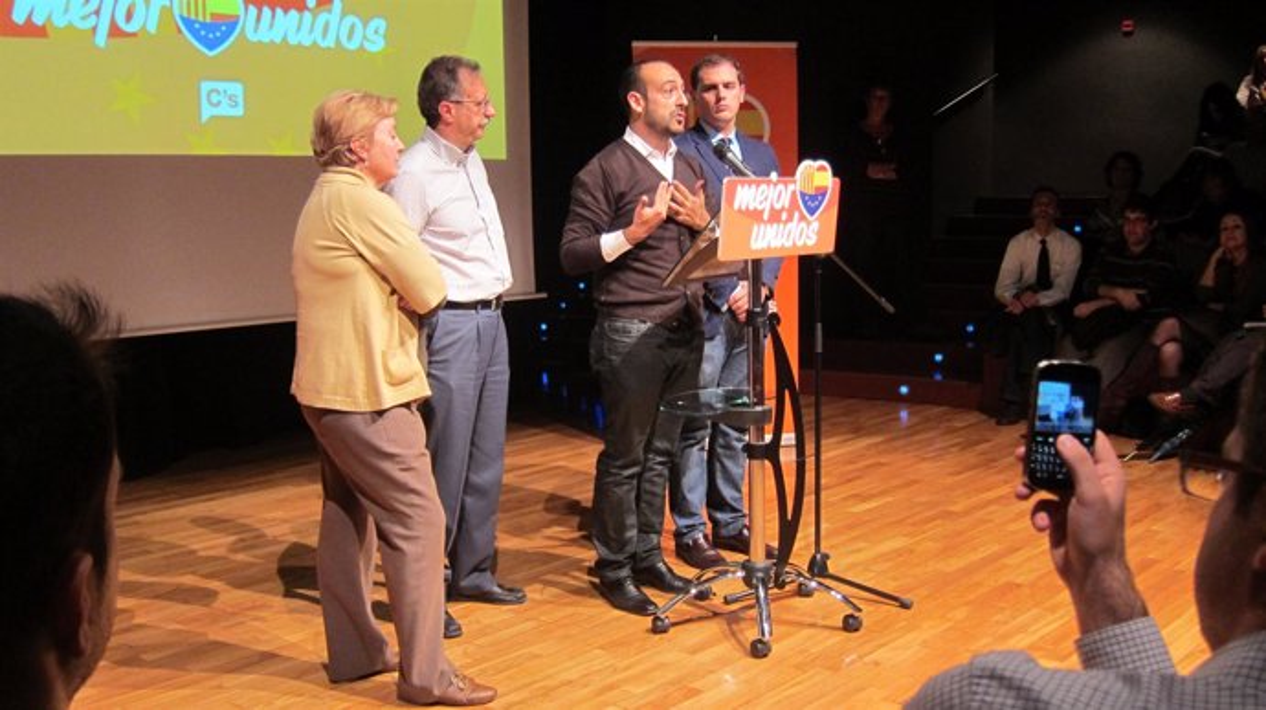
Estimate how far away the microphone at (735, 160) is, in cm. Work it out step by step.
Edges: (717, 139), (746, 177)
Real size parallel to the image plane ≈ 12.5 cm
Size in the image = √((746 - 717)² + (177 - 139)²) = 48 px
Focal length ≈ 1430 px
Distance from the camera = focal length · real size / size in the image = 1430 · 12.5 / 48 = 372.4 cm
